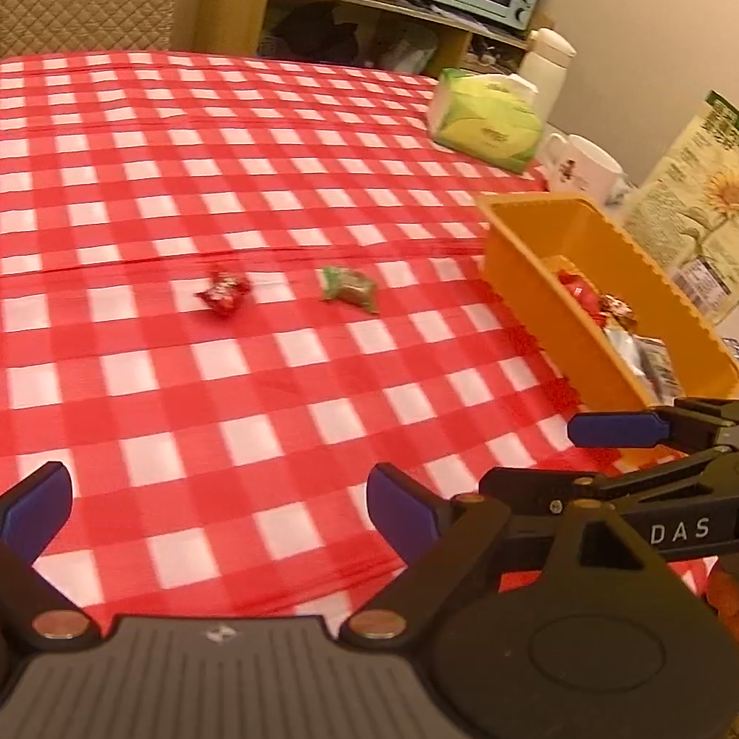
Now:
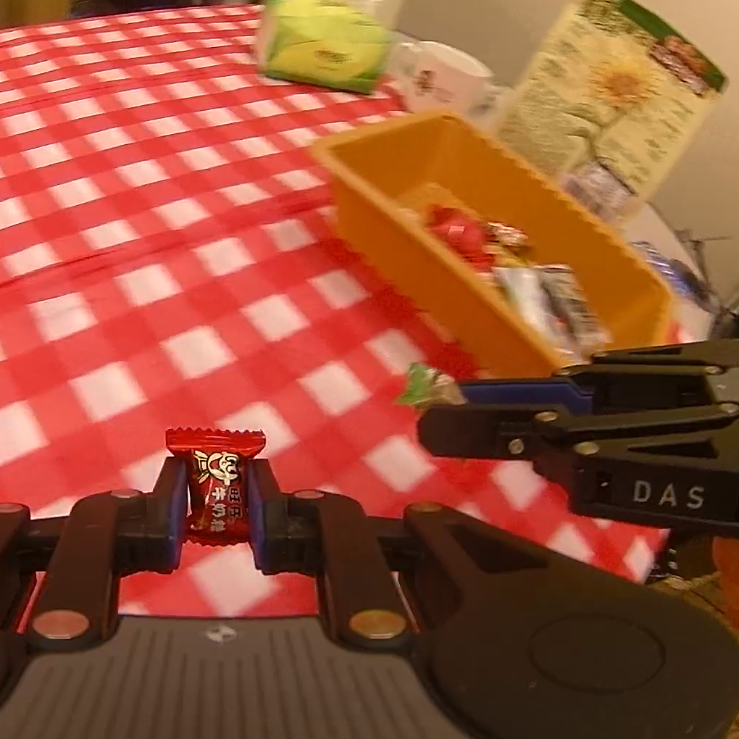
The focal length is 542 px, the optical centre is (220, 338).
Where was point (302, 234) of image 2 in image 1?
[457, 271]
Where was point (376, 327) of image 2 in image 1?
[506, 353]
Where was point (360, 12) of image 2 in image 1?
[521, 100]
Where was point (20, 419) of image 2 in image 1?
[230, 351]
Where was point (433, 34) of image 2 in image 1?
[578, 131]
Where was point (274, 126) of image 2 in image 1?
[441, 184]
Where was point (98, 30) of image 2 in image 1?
[296, 74]
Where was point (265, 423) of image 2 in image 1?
[416, 398]
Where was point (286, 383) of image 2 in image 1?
[434, 375]
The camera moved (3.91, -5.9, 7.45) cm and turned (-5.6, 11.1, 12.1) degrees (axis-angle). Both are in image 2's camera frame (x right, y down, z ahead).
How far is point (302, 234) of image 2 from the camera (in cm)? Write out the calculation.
In image 1: (457, 271)
Lens distortion: too large to triangulate
Estimated depth ≈ 37.6 cm
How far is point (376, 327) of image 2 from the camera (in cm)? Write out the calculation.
In image 1: (506, 353)
Lens distortion: too large to triangulate
Estimated depth ≈ 33.3 cm
